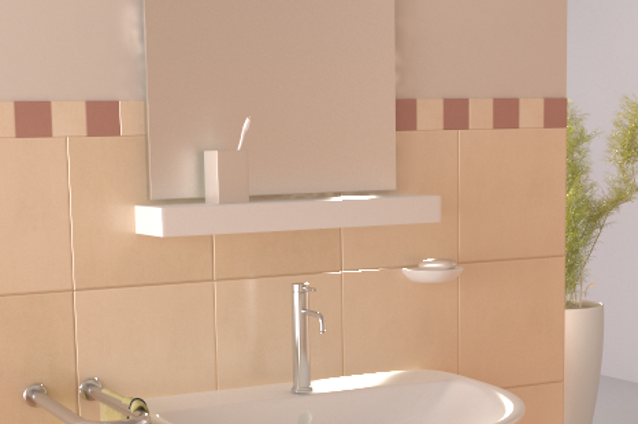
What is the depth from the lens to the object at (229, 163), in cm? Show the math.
Opposite edges: (247, 116), (246, 202)
Physical span parallel to the image plane ≈ 15.1 cm
Apparent span = √((247 − 246)² + (202 − 116)²) = 86 px
Focal length ≈ 1210 px
Distance = focal length × physical span / apparent span = 1210 × 15.1 / 86 = 212.5 cm
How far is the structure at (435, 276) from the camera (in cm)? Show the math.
Opposite edges: (402, 273), (461, 272)
Physical span parallel to the image plane ≈ 11.5 cm
Apparent span = √((461 − 402)² + (273 − 272)²) = 59 px
Distance = focal length × physical span / apparent span = 1210 × 11.5 / 59 = 235.8 cm
